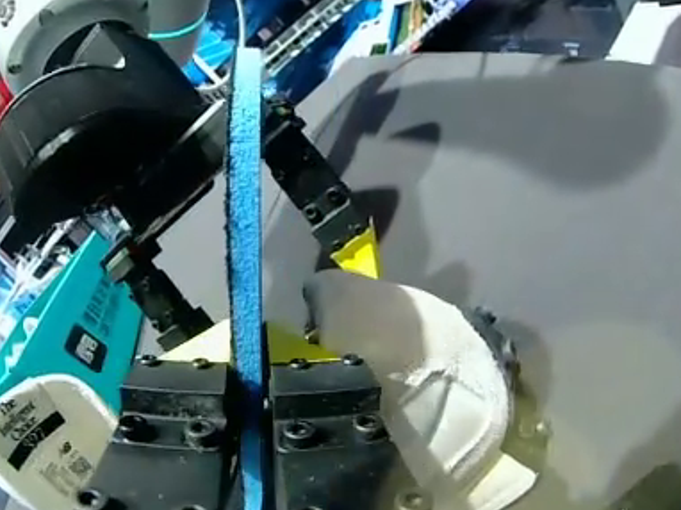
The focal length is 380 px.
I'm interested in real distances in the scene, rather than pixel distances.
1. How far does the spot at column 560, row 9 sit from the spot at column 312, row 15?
Around 163.5 centimeters, point to point.
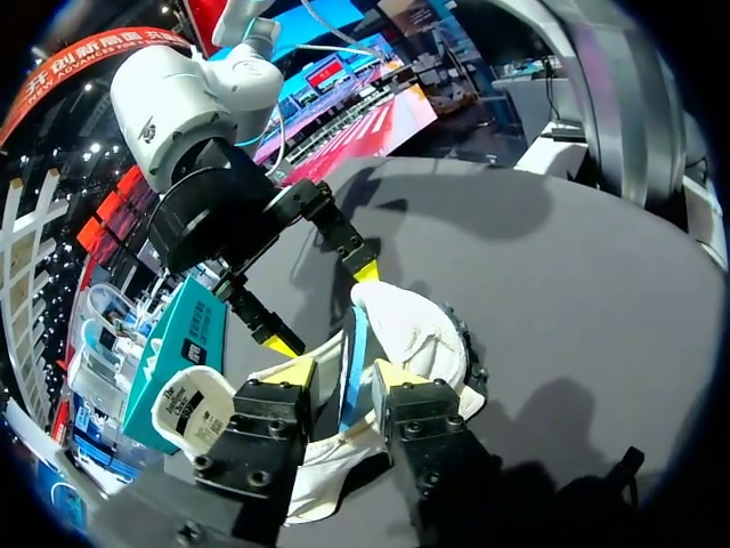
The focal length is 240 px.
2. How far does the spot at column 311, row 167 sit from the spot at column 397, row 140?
Around 99.9 centimeters, point to point.
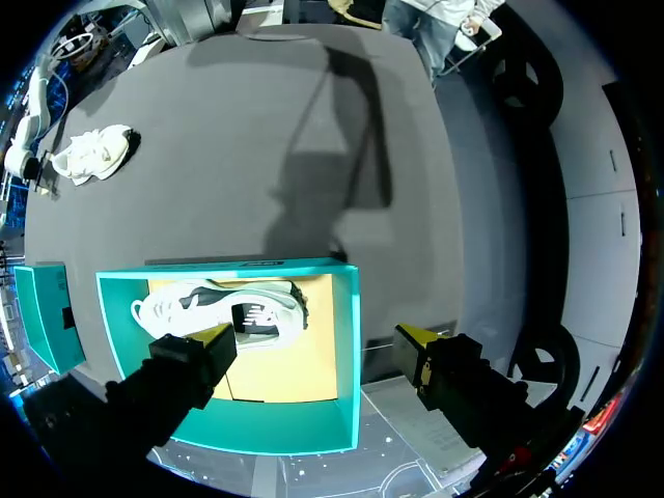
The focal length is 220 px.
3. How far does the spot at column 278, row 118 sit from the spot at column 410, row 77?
Around 34.6 centimeters, point to point.
